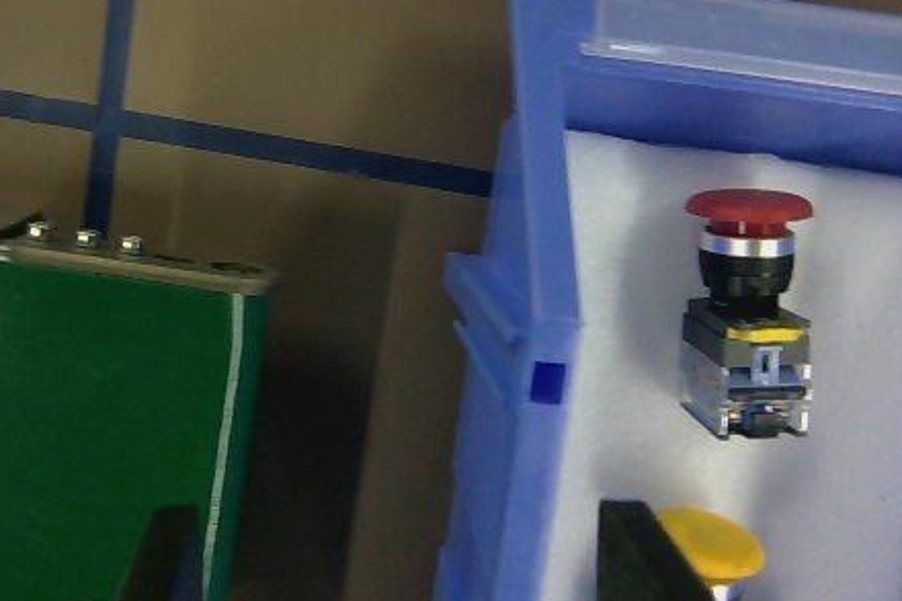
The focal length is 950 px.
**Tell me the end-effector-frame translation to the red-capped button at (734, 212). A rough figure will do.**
right: 12 cm, up: 4 cm, forward: 16 cm

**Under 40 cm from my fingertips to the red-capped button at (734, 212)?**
yes

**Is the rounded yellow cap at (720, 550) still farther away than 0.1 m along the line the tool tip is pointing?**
yes

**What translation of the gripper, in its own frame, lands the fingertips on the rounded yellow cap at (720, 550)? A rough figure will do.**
right: 12 cm, down: 8 cm, forward: 16 cm

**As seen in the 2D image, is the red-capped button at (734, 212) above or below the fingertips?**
above

